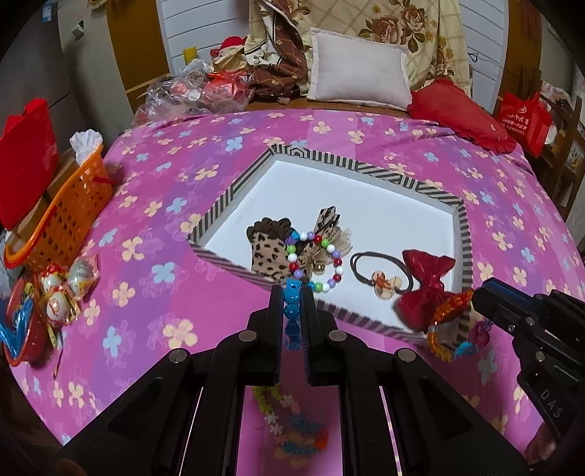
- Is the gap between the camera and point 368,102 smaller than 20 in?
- Nope.
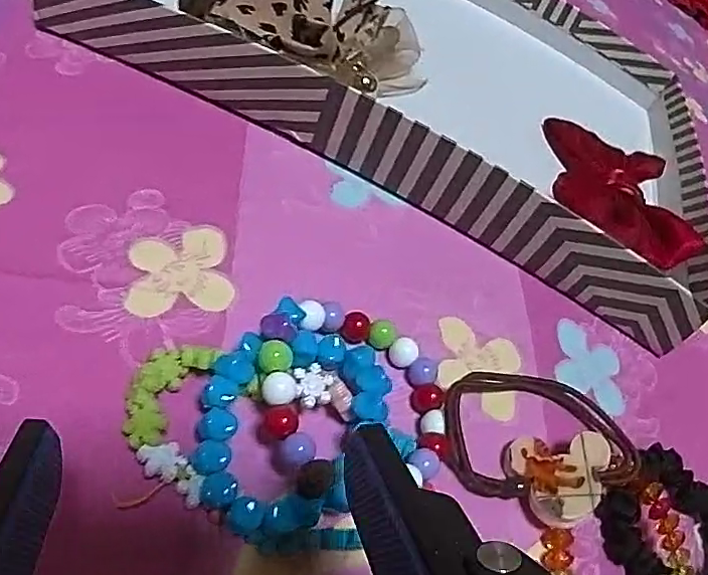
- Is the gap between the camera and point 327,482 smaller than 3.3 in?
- Nope.
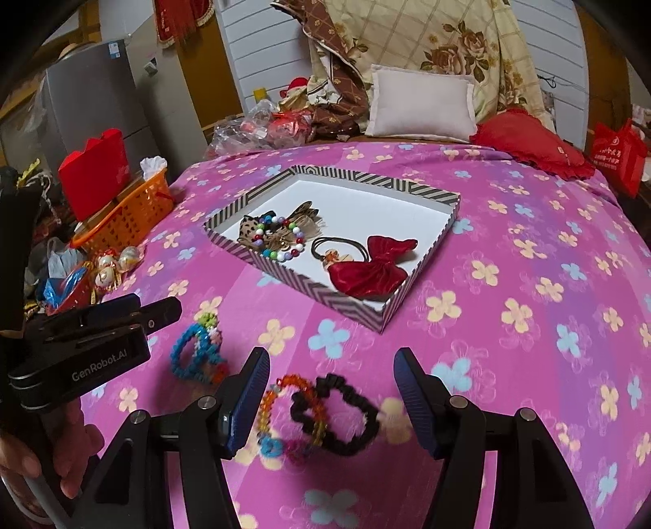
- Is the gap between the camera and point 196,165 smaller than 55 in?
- Yep.
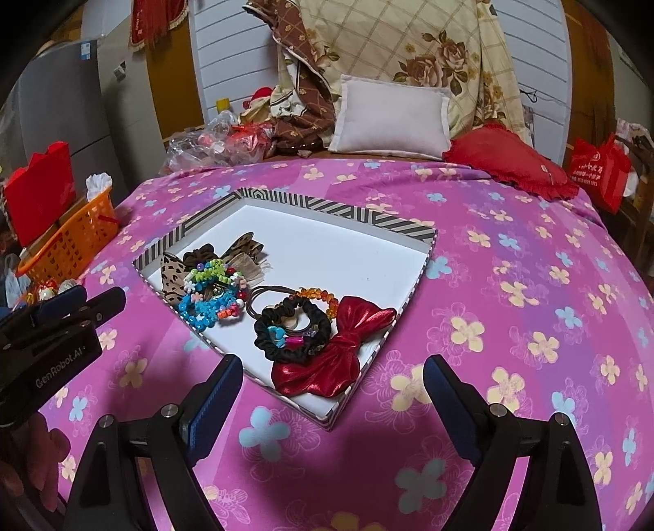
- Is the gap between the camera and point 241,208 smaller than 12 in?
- Nope.
